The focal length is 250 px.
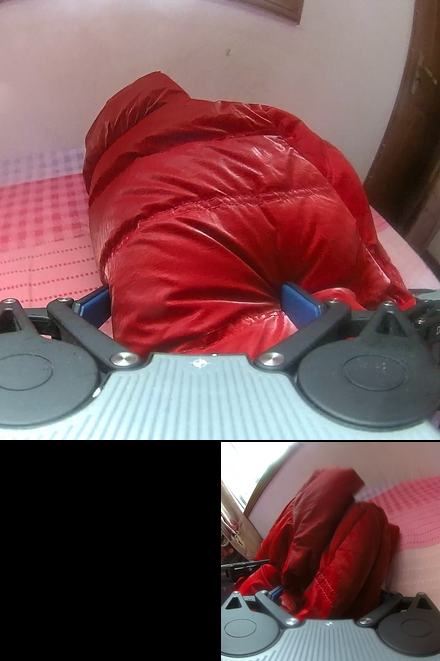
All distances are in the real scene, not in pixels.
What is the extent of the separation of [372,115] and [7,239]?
764mm

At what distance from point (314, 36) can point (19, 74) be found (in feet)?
1.70

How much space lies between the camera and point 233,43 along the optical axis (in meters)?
0.34

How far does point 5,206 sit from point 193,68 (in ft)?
1.11

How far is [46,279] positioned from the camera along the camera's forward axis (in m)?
0.17

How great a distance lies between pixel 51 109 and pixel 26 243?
0.23 metres

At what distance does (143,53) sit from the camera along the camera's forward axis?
30.8 centimetres

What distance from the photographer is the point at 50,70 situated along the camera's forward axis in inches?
10.36

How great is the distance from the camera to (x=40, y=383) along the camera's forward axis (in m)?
0.04

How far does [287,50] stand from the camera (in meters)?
0.38

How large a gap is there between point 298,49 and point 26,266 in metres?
0.53

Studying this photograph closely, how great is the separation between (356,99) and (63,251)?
2.074ft

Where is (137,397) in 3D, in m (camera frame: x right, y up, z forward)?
(-0.017, -0.039, 0.043)

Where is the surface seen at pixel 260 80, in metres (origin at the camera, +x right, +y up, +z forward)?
(0.075, 0.248, 0.398)

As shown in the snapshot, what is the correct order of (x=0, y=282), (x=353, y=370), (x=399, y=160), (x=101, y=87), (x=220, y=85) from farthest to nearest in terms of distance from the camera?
1. (x=399, y=160)
2. (x=220, y=85)
3. (x=101, y=87)
4. (x=0, y=282)
5. (x=353, y=370)

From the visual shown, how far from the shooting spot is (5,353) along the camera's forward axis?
0.04 metres

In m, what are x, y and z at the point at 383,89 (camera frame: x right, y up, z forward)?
(0.432, 0.341, 0.495)

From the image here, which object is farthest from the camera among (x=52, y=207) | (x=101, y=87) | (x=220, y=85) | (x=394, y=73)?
(x=394, y=73)

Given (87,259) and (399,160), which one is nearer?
(87,259)

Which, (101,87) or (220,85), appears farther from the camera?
(220,85)

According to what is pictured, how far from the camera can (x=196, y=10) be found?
0.951 ft

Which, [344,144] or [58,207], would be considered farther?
[344,144]

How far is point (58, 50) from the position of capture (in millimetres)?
251
